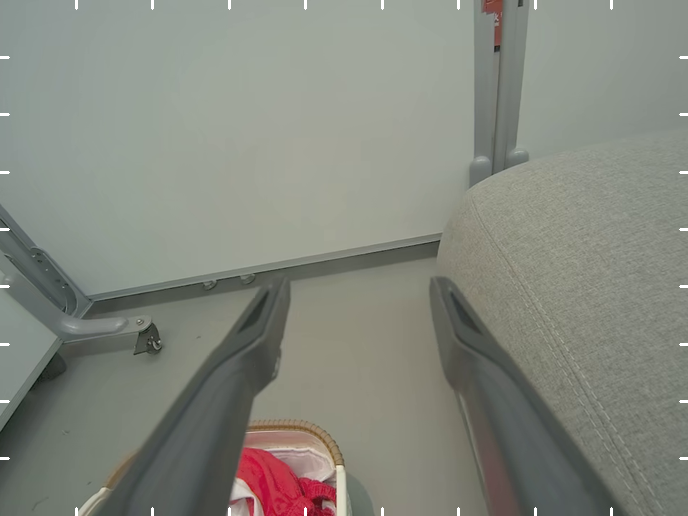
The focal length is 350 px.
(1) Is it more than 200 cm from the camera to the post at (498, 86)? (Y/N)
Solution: N
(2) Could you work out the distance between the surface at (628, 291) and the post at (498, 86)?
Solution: That's roughly 51.1 cm.
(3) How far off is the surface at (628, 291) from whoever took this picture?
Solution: Estimated at 22.9 cm.
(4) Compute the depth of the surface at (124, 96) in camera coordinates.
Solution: 63.6 cm from the camera.
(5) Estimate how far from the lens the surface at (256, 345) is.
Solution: It's about 8.3 cm away.
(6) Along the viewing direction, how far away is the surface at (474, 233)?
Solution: Approximately 37.0 cm.
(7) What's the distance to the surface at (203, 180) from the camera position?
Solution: Its depth is about 73.2 cm.
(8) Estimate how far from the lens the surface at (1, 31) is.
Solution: 56.7 cm.
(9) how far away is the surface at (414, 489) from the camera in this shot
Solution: Around 48.6 cm.
